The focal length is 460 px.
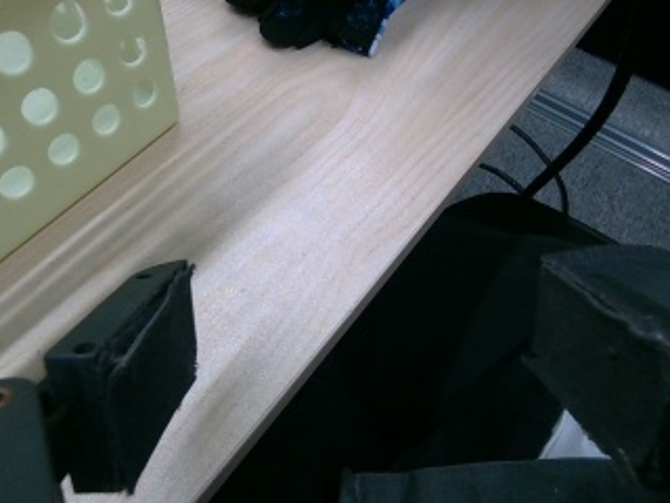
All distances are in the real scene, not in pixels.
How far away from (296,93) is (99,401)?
14.4 cm

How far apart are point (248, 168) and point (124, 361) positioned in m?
0.10

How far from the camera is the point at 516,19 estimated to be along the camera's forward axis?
0.22 meters

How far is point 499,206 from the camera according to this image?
0.39 meters

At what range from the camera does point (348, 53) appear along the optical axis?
0.639ft

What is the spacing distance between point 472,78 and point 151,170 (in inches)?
5.37

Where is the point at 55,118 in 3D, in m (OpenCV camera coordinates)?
(-0.073, -0.035, 0.116)

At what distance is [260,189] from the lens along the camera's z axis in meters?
0.15

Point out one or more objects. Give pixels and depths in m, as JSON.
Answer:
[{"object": "glove", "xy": [325, 24], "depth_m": 0.192}, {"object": "basket", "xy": [19, 126], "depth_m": 0.109}]

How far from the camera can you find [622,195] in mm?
1014

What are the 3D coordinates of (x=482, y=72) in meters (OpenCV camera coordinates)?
(0.064, -0.078, 0.198)

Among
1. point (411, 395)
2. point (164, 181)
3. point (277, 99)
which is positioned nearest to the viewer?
point (164, 181)

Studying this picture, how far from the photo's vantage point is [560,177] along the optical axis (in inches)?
39.86

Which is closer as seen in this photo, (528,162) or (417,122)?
(417,122)

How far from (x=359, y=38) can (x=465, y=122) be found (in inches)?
2.26

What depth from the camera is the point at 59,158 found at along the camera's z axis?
0.409ft

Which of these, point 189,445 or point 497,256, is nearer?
point 189,445

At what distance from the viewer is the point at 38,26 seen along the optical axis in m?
0.10
